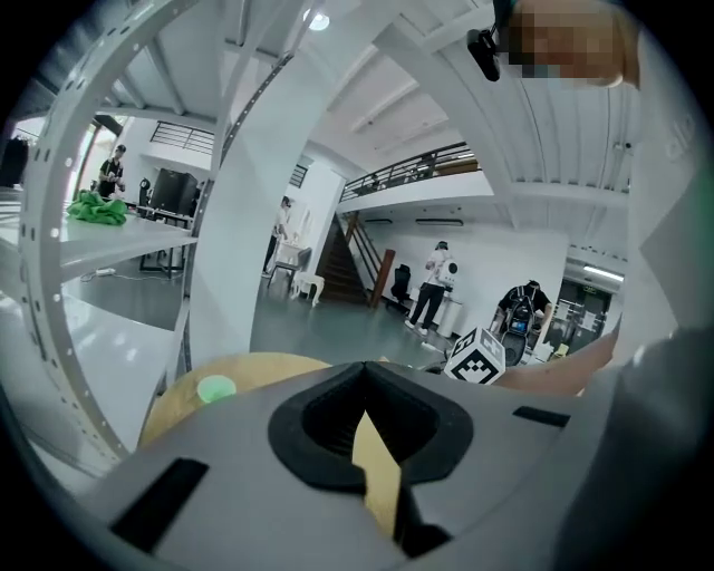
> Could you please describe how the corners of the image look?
Dark, with a rounded fisheye border.
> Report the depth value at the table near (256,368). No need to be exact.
42 centimetres
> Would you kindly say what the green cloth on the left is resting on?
A white shelf or tabletop.
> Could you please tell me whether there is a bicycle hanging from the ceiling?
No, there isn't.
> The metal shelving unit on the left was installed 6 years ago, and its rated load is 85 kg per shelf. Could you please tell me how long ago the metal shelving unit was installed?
6 years ago.
